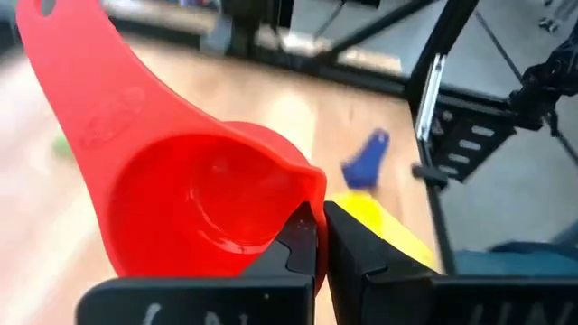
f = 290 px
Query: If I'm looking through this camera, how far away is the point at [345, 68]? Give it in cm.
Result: 61.7 centimeters
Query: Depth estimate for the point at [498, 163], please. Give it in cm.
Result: 189.3 centimeters
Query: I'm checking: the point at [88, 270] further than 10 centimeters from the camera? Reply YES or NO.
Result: YES
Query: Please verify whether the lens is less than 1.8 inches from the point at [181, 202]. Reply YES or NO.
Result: NO
